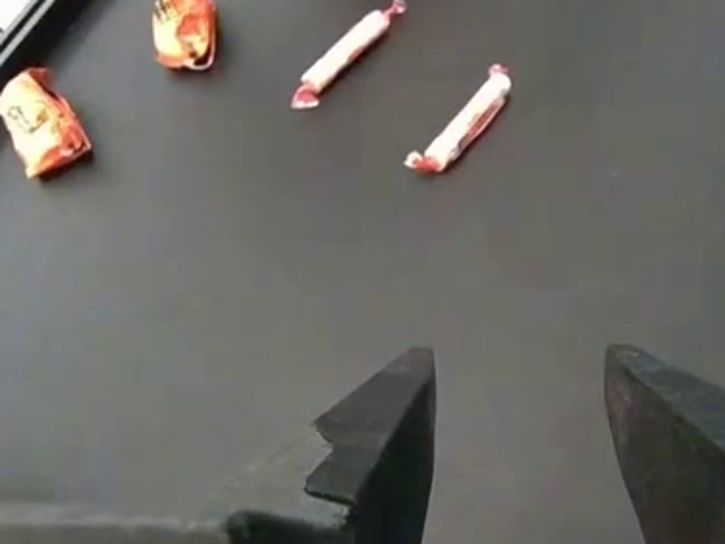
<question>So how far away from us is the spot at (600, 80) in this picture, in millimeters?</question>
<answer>Its depth is about 321 millimeters.</answer>
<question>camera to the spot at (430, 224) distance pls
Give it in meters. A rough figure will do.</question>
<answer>Its depth is about 0.30 meters.</answer>
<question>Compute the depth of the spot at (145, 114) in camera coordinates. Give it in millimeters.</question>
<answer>That's 388 millimeters.</answer>
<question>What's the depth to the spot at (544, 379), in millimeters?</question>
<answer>Looks like 247 millimeters.</answer>
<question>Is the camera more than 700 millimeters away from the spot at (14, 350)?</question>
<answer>No.</answer>
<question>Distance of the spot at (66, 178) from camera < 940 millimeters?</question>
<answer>Yes.</answer>
